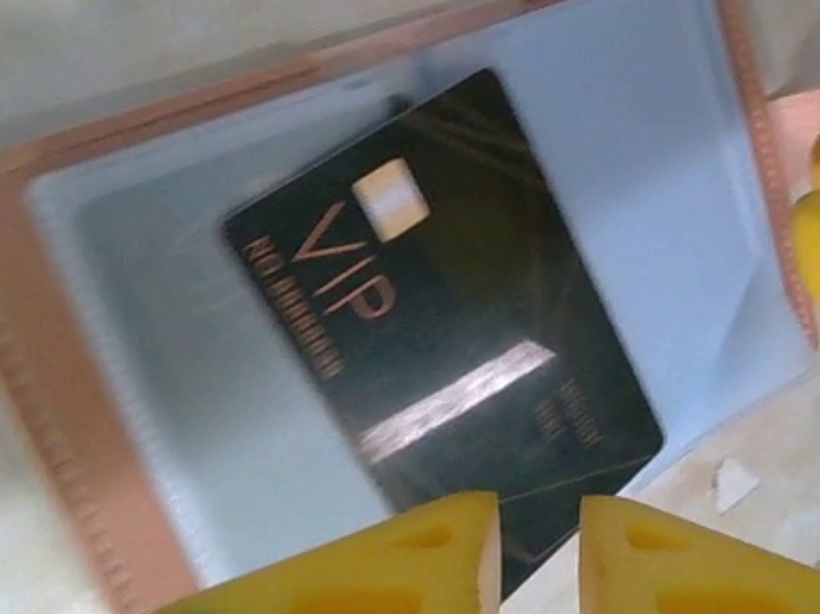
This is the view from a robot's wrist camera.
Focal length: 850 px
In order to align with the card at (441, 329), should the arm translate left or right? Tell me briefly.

The side of the gripper that the card at (441, 329) is on is the left.

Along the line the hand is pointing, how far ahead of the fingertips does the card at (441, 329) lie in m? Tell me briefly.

To be level with the card at (441, 329), the gripper must still advance 0.051 m.

